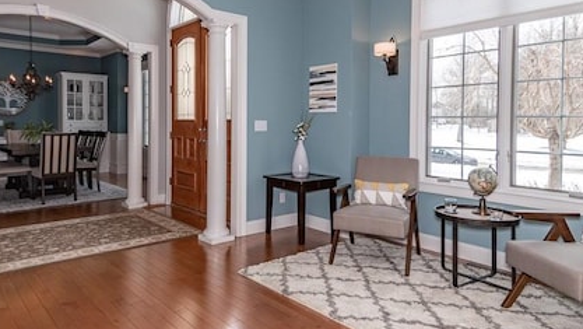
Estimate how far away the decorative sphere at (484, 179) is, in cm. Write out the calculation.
Edges: (467, 181), (498, 181)
Real size: about 23.3 cm
Apparent size = 498 - 467 = 31 px
Focal length: about 430 px
Distance = focal length * real size / apparent size = 430 * 23.3 / 31 = 323.2 cm
